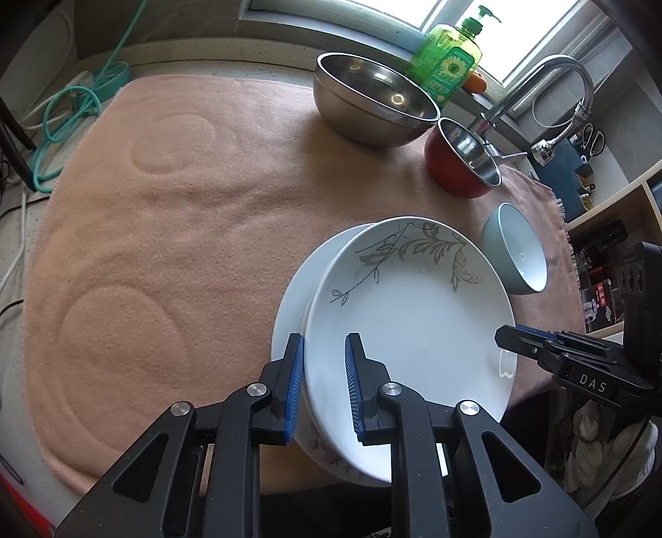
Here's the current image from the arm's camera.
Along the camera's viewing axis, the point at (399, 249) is 17.5 centimeters out.
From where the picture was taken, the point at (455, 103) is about 42.4 centimeters away.
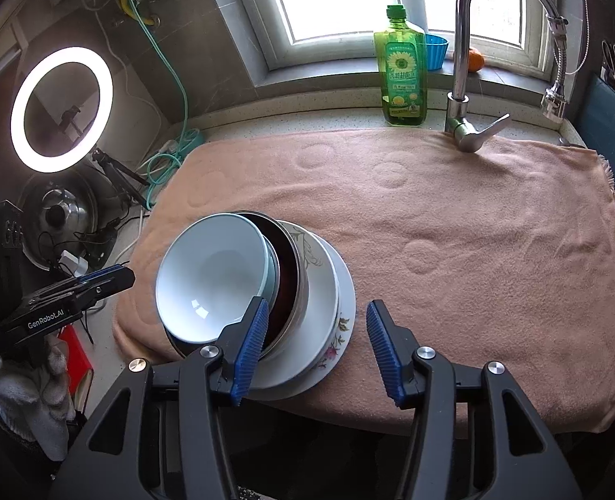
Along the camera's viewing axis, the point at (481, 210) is 26.8 centimeters out.
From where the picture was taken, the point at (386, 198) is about 31.4 centimeters away.
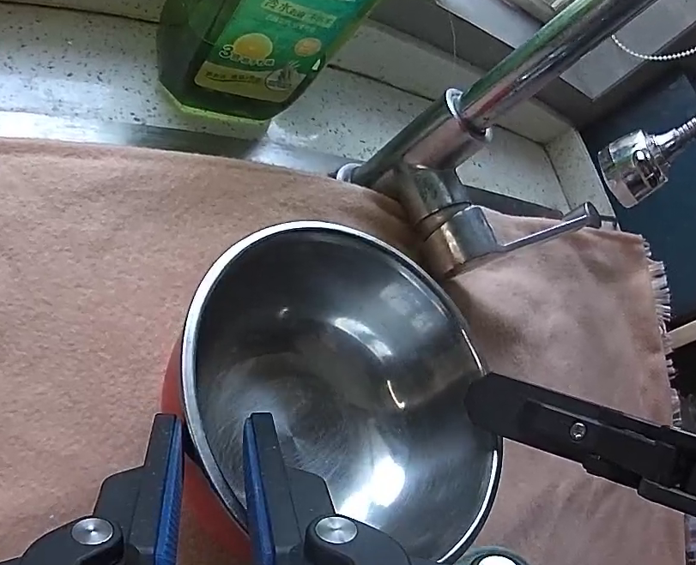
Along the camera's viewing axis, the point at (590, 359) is 39.5 centimeters out.
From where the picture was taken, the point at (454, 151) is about 27.8 centimeters away.
